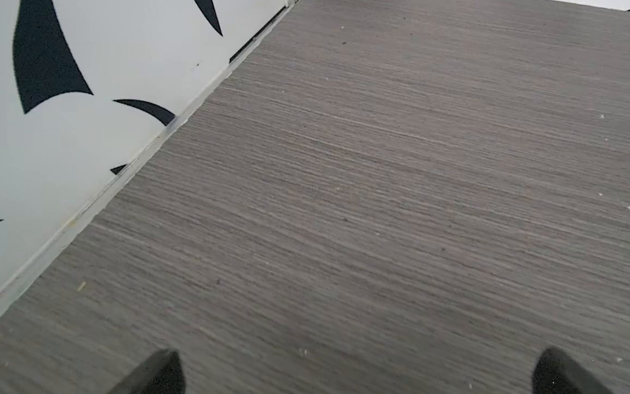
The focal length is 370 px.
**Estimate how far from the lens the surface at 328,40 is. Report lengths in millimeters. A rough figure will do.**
325

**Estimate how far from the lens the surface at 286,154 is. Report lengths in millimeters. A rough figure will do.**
246

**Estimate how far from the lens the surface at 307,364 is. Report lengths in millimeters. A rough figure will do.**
168

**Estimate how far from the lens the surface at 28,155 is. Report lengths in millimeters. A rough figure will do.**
257

